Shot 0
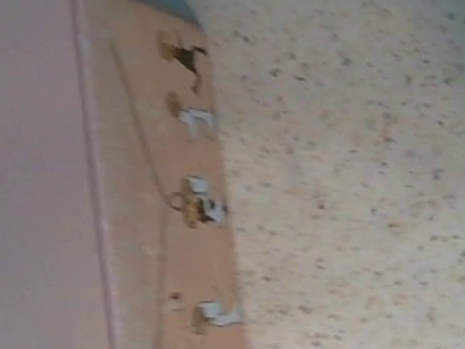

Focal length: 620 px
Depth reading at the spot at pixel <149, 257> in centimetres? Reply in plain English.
Depth: 22.3 centimeters.
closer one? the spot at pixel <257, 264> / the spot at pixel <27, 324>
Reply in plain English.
Closer: the spot at pixel <27, 324>
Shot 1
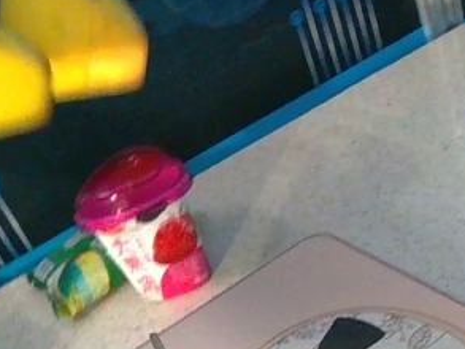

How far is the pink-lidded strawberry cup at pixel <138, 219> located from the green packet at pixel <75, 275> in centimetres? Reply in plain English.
About 12.3 centimeters, straight-line.
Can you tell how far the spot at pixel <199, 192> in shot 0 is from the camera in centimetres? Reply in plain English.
Its depth is about 26.1 centimeters.
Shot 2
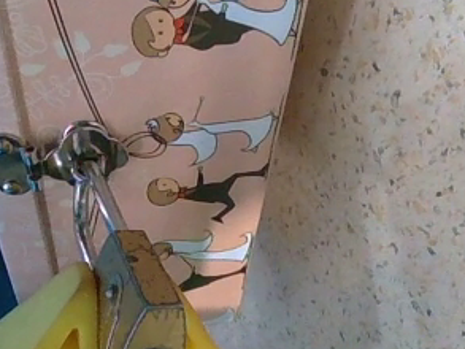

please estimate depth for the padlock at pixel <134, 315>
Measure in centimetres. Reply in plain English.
I'd estimate 10.9 centimeters.
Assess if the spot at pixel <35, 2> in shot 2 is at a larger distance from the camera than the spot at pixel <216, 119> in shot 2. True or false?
false
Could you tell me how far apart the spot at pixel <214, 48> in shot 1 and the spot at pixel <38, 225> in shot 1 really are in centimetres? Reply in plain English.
~30.3 centimeters
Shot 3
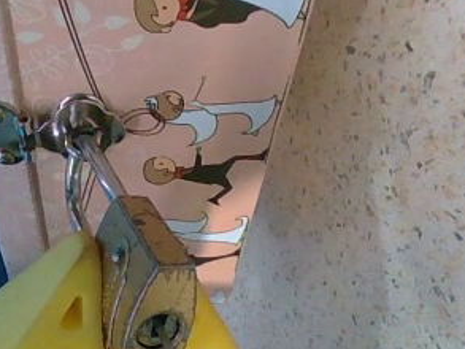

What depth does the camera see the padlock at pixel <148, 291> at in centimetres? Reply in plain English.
About 10.4 centimeters from the camera.
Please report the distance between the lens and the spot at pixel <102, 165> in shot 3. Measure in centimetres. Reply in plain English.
I'd say 14.5 centimeters.
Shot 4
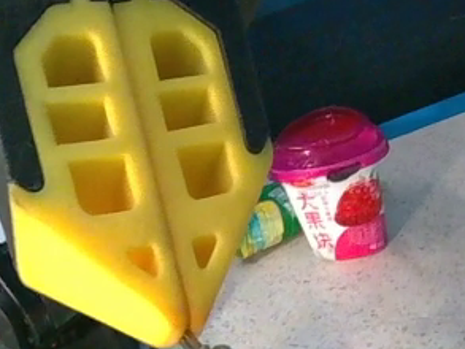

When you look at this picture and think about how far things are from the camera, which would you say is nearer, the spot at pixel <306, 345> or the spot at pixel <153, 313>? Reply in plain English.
I'd say the spot at pixel <153, 313>.
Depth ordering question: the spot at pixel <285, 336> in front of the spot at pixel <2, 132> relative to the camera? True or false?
false
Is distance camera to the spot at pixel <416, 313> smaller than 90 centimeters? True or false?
true
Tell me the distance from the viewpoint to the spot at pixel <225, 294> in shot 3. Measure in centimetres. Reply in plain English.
It's 23.9 centimeters away.
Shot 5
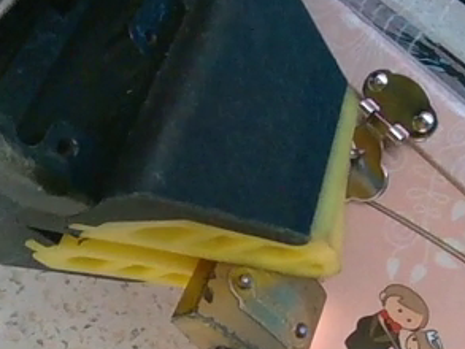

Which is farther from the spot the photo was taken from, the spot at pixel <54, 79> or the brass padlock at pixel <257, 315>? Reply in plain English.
Farther: the brass padlock at pixel <257, 315>
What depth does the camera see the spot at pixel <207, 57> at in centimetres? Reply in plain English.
9.6 centimeters from the camera.
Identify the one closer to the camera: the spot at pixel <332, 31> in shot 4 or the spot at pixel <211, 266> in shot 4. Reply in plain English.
Pretty sure it's the spot at pixel <211, 266> in shot 4.
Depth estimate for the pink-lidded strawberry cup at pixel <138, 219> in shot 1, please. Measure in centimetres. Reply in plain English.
Close to 47.0 centimeters.
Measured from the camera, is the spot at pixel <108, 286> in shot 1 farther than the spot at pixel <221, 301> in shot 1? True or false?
true
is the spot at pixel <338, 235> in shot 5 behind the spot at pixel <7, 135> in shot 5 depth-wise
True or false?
true
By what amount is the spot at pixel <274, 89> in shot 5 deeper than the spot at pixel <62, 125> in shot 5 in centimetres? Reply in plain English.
That's about 2.4 centimeters.
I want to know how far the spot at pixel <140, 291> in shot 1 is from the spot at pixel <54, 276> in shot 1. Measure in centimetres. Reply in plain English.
About 10.3 centimeters apart.
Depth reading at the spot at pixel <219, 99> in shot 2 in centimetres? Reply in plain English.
It's roughly 16.9 centimeters from the lens.
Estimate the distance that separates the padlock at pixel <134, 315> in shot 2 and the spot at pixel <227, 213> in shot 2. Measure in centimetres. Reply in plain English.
Straight line: 9.4 centimeters.
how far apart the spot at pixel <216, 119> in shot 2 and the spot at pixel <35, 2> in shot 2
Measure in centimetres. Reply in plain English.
About 5.9 centimeters apart.
